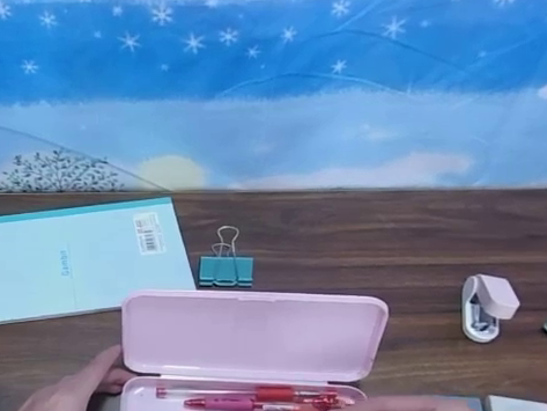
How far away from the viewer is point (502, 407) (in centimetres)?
52.4

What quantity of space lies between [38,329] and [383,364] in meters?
0.315

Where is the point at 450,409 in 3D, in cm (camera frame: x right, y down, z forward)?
(11.2, 14.6, 39.8)

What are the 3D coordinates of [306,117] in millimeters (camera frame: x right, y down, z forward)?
(28, -93, 619)

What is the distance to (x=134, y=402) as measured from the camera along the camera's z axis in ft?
1.481

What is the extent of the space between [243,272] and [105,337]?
0.497 feet

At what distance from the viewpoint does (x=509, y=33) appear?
61.3 cm

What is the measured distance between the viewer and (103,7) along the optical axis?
0.493 meters

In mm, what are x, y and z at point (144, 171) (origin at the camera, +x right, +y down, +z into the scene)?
(-135, -43, 622)

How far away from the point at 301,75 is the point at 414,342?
0.290m

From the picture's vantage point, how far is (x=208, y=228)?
620 millimetres

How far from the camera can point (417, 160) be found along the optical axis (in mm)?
693

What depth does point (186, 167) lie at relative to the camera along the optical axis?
0.629 m

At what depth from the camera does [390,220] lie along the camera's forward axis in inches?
26.55

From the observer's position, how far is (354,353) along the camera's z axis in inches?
19.22
